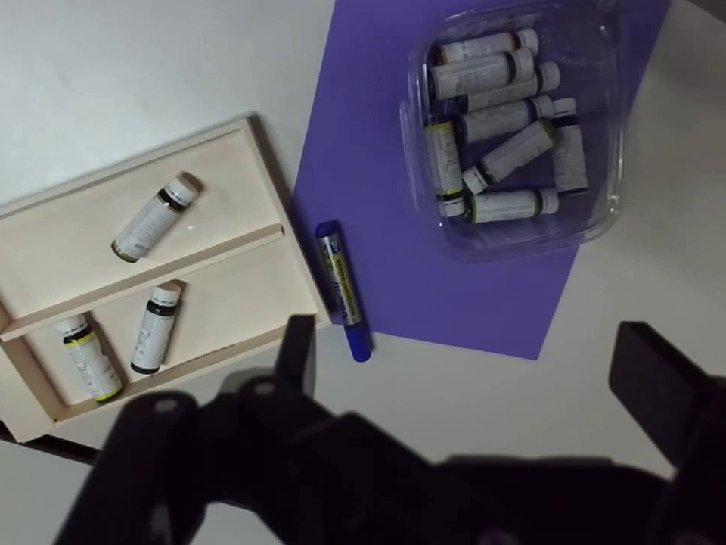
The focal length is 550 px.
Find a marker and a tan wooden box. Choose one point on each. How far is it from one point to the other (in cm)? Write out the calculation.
Marker: at (328, 229), depth ≈ 45.4 cm
Tan wooden box: at (19, 269), depth ≈ 45.0 cm
Difference in the image plane ≈ 25.3 cm
Depth difference = 45.4 − 45.0 = 0.4 cm
Straight-line distance = √(difference in the image plane² + depth difference²) = √(25.3² + 0.4²) = 25.3 cm
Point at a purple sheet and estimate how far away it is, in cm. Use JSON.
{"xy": [479, 307], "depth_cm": 50.8}
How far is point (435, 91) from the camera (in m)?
0.406
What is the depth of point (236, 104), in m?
0.429
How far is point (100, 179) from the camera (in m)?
0.416
